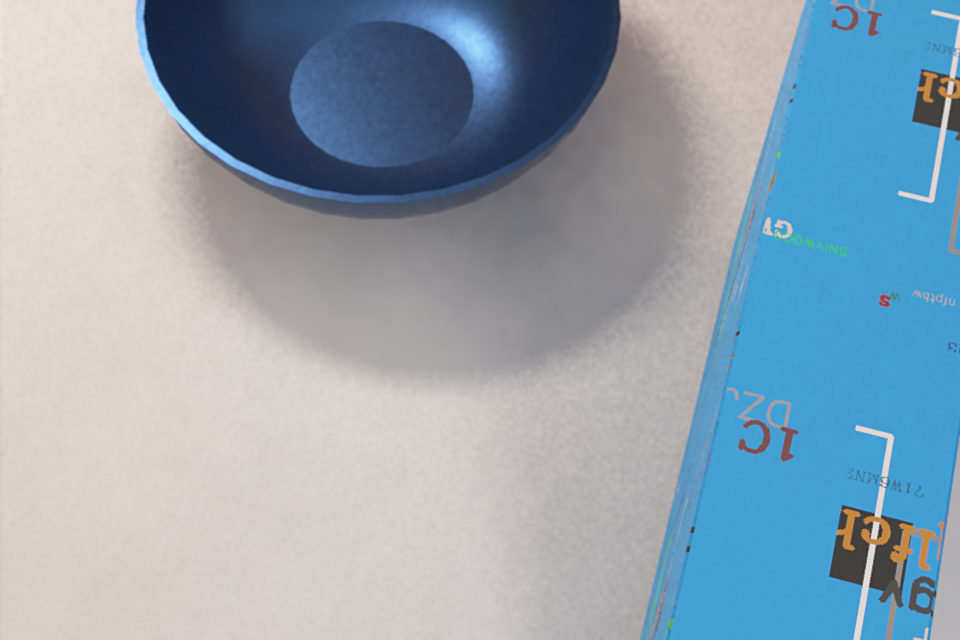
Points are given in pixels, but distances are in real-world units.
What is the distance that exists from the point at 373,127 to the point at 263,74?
5.2 centimetres

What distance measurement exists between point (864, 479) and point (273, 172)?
1.053 feet

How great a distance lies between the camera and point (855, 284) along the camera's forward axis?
0.431 m

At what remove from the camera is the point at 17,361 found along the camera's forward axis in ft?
2.071

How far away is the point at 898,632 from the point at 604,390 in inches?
10.12

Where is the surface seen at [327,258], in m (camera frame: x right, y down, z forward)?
(-0.059, -0.024, 0.658)

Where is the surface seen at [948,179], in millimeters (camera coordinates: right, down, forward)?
(123, -37, 448)

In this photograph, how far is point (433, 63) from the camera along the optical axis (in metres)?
0.703

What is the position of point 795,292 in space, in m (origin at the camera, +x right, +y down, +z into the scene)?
(0.080, -0.007, 0.429)

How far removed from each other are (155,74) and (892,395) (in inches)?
12.76

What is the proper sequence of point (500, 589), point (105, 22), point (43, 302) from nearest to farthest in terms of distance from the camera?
point (500, 589), point (43, 302), point (105, 22)

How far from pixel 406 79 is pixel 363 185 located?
0.186ft

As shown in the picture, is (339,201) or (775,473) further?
(339,201)

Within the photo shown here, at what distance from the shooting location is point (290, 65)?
69.9cm

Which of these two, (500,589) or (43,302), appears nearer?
(500,589)

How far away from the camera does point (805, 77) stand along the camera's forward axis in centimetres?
46.3

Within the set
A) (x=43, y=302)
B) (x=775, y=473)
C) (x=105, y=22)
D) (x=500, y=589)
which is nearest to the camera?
(x=775, y=473)

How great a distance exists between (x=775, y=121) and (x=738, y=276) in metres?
0.056

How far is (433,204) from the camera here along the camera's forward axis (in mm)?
610

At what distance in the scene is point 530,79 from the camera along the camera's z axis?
688 mm

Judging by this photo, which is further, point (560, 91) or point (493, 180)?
point (560, 91)

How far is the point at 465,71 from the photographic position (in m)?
0.701

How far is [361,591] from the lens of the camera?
1.936ft
